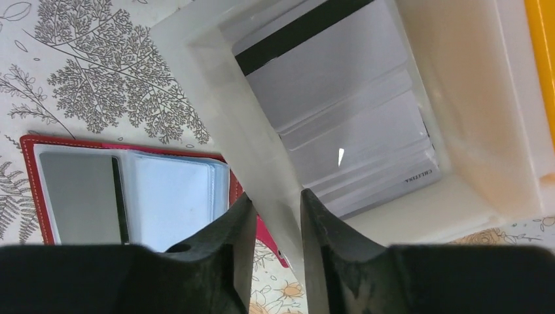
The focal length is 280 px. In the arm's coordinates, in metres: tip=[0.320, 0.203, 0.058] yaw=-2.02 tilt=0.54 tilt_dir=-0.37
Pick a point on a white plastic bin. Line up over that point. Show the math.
White plastic bin: pixel (468, 35)
Where the gripper would land: (278, 195)
Gap right in the picture ≈ 0.087 m
Gap up in the picture ≈ 0.076 m
Picture right, in the arm's axes = (cos(yaw), sin(yaw)) = (cos(-2.02), sin(-2.02)) = (-0.434, -0.901)
Picture up, in the arm's axes = (-sin(yaw), cos(yaw)) = (0.901, -0.434)
Move = gap right × picture right + gap up × picture up = 0.087 × (-0.434, -0.901) + 0.076 × (0.901, -0.434) = (0.031, -0.111) m
New position = tip + move = (0.320, 0.203) + (0.031, -0.111) = (0.351, 0.092) m
Length of the move = √(0.031² + (-0.111)²) = 0.115 m
Lined up to begin with (within 0.02 m)? 0.115 ≥ 0.02, so no
